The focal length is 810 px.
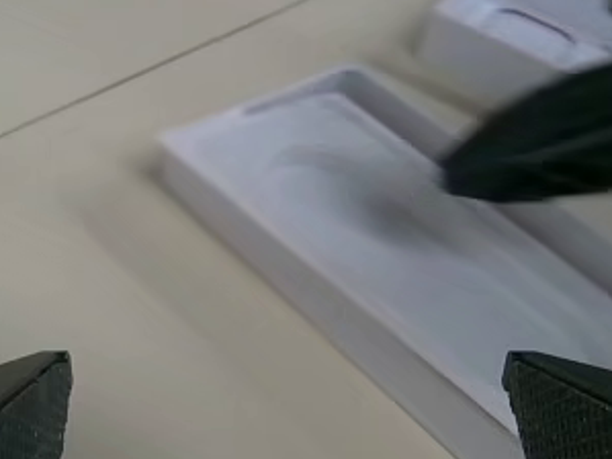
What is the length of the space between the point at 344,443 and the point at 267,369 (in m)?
0.031

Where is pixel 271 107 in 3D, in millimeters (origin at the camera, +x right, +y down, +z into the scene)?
(-14, -46, 318)

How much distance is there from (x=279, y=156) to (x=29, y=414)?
220 mm

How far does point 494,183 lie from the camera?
0.738ft

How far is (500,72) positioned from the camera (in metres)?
0.359

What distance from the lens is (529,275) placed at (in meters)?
0.279

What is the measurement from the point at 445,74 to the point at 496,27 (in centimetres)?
5.9

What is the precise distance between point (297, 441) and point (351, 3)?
0.830 feet

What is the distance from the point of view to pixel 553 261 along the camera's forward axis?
288 mm

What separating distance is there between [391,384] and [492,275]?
0.065 metres

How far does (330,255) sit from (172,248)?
0.050 meters

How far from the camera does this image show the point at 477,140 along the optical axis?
0.746ft

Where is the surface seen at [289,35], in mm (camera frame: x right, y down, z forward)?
(-8, -85, 367)

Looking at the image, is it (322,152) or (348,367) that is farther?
(322,152)

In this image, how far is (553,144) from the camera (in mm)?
218

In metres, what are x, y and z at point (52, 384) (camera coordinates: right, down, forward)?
(-0.030, 0.019, 0.093)

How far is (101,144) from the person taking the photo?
0.282 meters

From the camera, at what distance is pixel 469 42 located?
359mm

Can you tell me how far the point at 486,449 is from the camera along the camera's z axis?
21.8 centimetres
